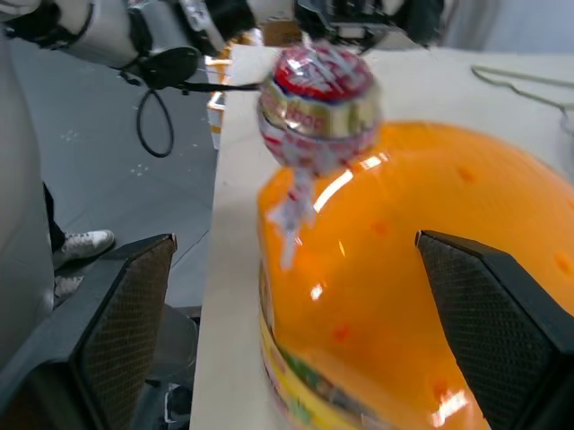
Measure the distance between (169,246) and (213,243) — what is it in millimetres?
260

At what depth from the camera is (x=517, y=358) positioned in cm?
6.2

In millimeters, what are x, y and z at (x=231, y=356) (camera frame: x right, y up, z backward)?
(-37, -112, -274)

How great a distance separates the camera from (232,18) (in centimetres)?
30.9

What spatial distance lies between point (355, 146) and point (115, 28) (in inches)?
10.68

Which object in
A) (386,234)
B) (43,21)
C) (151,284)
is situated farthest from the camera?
(43,21)

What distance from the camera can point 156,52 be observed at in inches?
12.00

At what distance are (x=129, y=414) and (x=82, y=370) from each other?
0.022 meters

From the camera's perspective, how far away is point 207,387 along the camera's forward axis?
257mm

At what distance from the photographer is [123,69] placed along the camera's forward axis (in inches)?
12.41

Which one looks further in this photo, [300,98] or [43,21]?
[43,21]

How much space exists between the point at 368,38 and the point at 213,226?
0.230 metres

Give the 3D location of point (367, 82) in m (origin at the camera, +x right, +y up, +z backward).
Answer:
(0.022, 0.033, -0.089)

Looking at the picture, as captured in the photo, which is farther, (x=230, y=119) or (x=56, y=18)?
(x=230, y=119)

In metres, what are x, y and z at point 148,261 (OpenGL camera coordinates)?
(-0.031, -0.012, -0.083)

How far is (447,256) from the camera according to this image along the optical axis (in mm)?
87

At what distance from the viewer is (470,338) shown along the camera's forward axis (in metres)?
0.076

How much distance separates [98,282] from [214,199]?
33.2 centimetres

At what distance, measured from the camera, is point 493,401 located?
6.8cm

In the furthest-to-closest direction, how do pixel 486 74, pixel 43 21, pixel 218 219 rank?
pixel 486 74, pixel 218 219, pixel 43 21

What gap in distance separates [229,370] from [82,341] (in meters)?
0.233

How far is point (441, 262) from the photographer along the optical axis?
9.0 cm
